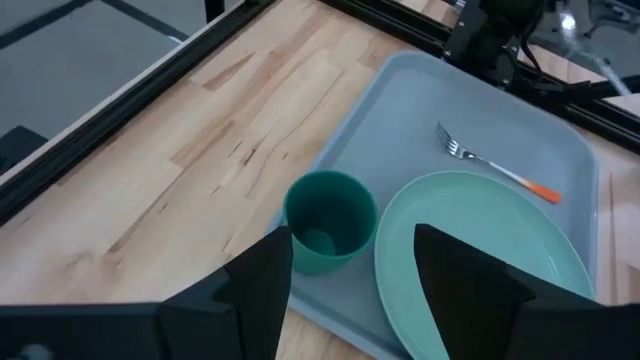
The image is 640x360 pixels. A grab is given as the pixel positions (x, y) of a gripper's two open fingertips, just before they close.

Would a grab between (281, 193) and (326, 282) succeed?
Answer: Yes

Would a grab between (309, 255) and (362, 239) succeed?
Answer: No

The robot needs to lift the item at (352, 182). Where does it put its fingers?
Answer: [[280, 202], [373, 246]]

